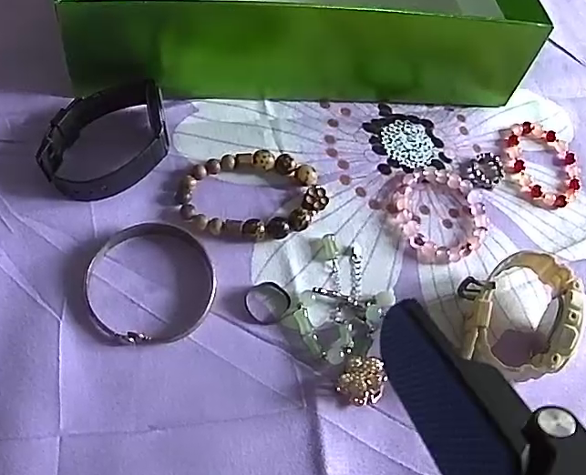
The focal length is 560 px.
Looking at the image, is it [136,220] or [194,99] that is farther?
[194,99]

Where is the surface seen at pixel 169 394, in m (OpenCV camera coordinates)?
(-0.050, 0.070, 0.235)

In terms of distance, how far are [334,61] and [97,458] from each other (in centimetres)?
22.7

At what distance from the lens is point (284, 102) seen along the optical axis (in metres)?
0.315

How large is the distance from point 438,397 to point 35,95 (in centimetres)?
27.6

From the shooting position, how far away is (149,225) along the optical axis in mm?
263

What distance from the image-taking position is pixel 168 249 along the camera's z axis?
0.264 metres

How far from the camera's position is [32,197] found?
25.9 cm

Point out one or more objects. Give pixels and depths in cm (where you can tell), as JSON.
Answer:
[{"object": "cream watch", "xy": [527, 312], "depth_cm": 28.8}, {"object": "brown bead bracelet", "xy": [253, 186]}, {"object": "charm chain", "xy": [340, 328]}, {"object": "red bead bracelet", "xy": [540, 162]}, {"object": "empty green box", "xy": [299, 53], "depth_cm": 28.0}, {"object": "pink bead bracelet", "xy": [436, 214]}]

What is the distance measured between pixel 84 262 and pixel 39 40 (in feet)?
0.503

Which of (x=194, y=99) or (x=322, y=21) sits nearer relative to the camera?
(x=322, y=21)

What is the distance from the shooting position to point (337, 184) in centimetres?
29.9

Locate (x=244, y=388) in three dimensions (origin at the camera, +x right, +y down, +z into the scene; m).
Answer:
(-0.019, 0.067, 0.244)

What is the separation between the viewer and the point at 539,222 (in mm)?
316

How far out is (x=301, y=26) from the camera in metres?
0.262

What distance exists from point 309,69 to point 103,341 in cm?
17.5

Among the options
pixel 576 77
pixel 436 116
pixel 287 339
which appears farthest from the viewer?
pixel 576 77

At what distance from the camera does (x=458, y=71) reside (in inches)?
12.17
